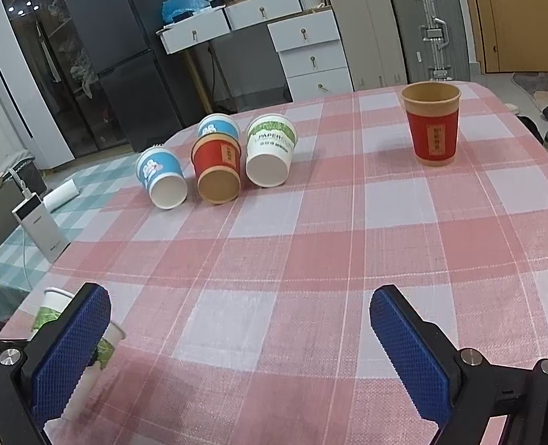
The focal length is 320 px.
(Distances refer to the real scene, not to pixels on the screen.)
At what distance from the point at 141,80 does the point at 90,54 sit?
0.499m

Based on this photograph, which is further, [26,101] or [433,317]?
[26,101]

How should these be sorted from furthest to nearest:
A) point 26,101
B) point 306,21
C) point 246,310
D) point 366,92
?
point 26,101
point 306,21
point 366,92
point 246,310

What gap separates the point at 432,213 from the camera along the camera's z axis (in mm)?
300

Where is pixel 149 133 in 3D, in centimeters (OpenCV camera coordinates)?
(-90.4, -65.3, 216.7)

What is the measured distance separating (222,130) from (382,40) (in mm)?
1433

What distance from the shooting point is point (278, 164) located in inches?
15.67

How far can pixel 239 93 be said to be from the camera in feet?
7.884

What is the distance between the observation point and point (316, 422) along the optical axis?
0.182m

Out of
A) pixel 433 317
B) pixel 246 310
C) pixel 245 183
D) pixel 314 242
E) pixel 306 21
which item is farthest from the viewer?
pixel 306 21

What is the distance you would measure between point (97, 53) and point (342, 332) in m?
2.377

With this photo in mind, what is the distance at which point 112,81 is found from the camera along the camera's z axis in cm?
192.2

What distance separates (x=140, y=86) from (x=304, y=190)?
78.43 inches

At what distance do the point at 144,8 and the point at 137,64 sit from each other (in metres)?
0.400

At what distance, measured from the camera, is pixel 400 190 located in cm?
34.3

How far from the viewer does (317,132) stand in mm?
520

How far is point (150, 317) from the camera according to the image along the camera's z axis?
0.966 ft

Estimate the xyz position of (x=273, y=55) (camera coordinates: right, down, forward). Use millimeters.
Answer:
(23, -1223, 2149)

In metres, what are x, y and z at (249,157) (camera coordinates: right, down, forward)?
(-0.031, -0.082, 0.401)

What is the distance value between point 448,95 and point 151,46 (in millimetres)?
1971

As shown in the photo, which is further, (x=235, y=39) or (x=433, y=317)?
(x=235, y=39)

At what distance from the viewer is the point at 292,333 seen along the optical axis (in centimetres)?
24.6

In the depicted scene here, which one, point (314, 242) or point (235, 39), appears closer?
point (314, 242)
